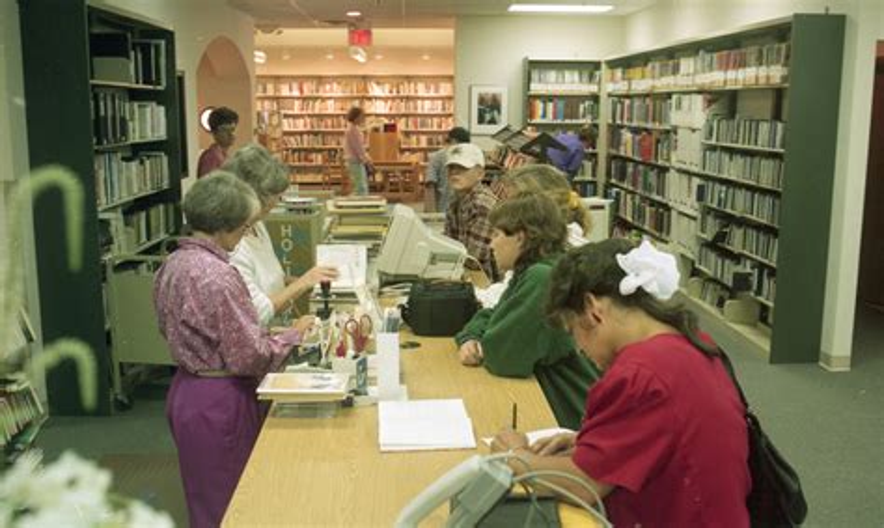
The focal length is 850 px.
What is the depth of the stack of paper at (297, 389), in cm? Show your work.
Edge pixels: (257, 389), (348, 387)
Physical span across the view ≈ 25.2 cm
Span in pixels = √((348 − 257)² + (389 − 387)²) = 91 px
Distance = focal length × physical span / span in pixels = 850 × 25.2 / 91 = 235.4 cm
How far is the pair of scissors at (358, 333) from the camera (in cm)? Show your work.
Edge pixels: (361, 314), (361, 353)
Physical span across the view ≈ 12.4 cm
Span in pixels = 353 − 314 = 39 px
Distance = focal length × physical span / span in pixels = 850 × 12.4 / 39 = 270.3 cm
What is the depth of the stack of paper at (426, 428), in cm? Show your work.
Edge pixels: (377, 426), (472, 423)
Physical span across the view ≈ 25.2 cm
Span in pixels = √((472 − 377)² + (426 − 423)²) = 95 px
Distance = focal length × physical span / span in pixels = 850 × 25.2 / 95 = 225.5 cm
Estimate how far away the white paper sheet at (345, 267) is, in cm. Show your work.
Edge pixels: (316, 262), (368, 262)
Physical span across the view ≈ 23.5 cm
Span in pixels = 368 − 316 = 52 px
Distance = focal length × physical span / span in pixels = 850 × 23.5 / 52 = 384.1 cm
